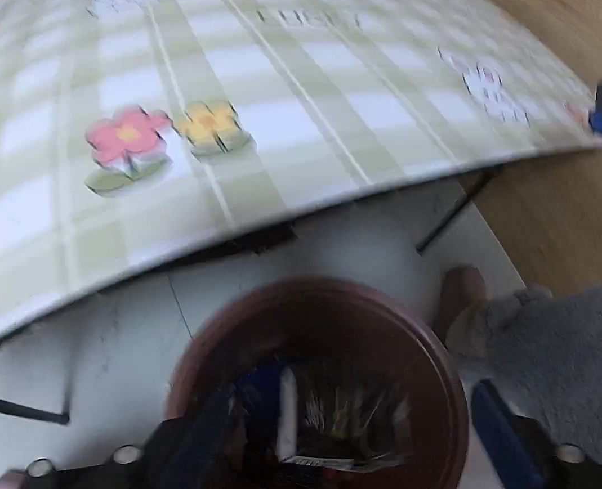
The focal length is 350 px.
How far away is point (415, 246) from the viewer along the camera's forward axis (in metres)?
0.769

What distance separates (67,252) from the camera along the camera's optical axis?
0.115 meters

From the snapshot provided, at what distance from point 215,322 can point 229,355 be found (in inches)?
2.65

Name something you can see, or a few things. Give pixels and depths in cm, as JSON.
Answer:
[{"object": "white floor", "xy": [85, 343], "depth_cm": 53.0}, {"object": "grey fleece sleeve", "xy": [592, 366], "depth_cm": 19.1}, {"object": "round brown trash bin", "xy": [440, 382], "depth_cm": 28.7}]

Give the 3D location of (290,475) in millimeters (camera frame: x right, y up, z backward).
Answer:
(-21, -280, -356)

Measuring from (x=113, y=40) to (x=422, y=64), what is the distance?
232mm

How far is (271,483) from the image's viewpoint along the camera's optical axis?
36.0cm

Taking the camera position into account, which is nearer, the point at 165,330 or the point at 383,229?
the point at 165,330

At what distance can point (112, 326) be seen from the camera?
558mm

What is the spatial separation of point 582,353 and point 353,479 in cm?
31.1

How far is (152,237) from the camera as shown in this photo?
0.125 m

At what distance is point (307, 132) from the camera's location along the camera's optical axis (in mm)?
168

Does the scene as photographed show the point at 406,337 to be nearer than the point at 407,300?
Yes

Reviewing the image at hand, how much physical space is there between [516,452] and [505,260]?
0.895 metres

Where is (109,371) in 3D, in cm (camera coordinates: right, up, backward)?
(-34.8, -20.8, -51.9)

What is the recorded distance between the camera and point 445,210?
2.779 ft

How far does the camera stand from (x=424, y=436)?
0.295 m

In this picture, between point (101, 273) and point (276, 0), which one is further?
point (276, 0)
